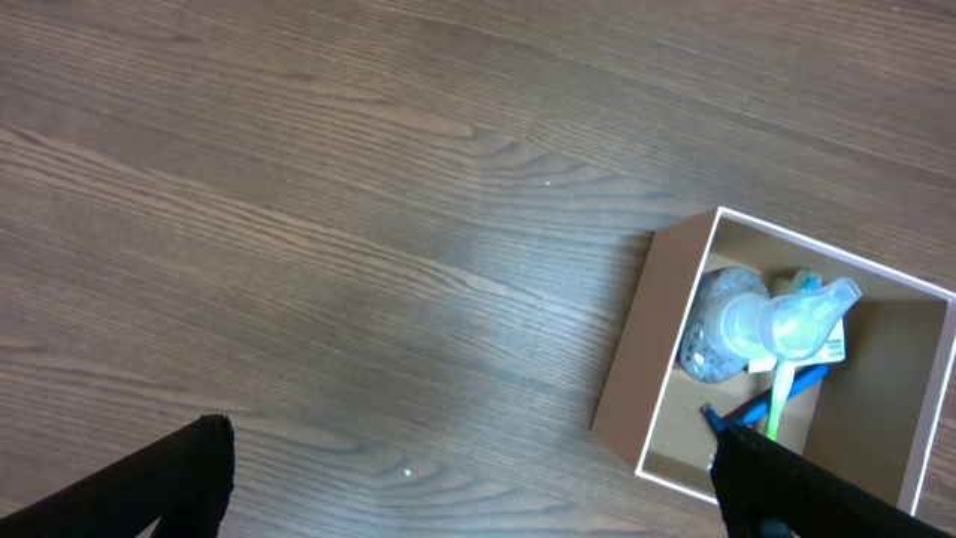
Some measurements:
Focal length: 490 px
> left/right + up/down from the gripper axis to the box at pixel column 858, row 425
Right 295 mm, down 201 mm.
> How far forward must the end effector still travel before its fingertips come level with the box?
213 mm.
